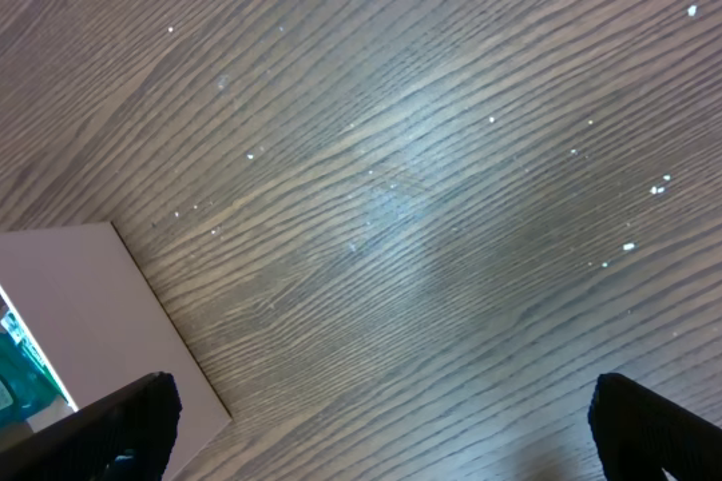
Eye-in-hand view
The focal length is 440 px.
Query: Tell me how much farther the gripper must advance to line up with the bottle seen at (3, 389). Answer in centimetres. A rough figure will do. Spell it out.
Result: Eighteen centimetres
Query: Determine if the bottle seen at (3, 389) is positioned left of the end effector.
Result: Yes
